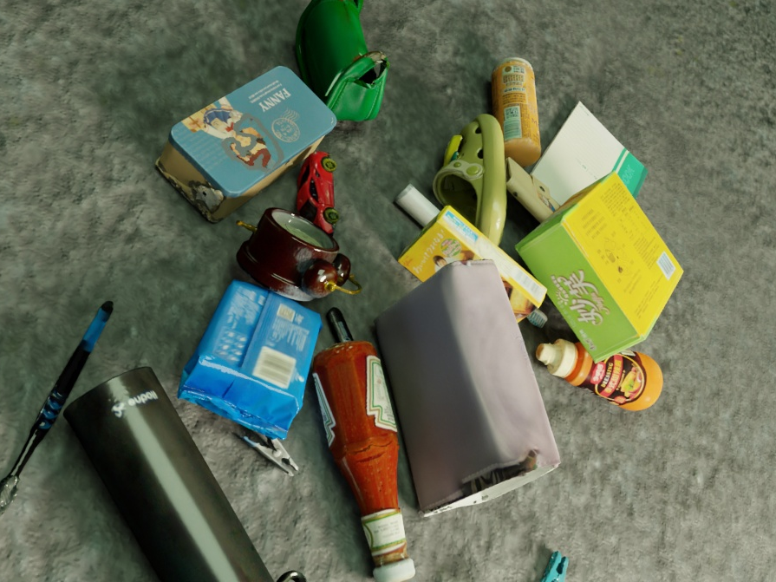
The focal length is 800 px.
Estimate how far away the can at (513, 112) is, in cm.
103.0
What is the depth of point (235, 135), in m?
0.752
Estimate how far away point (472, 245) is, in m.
0.821
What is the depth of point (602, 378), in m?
0.864
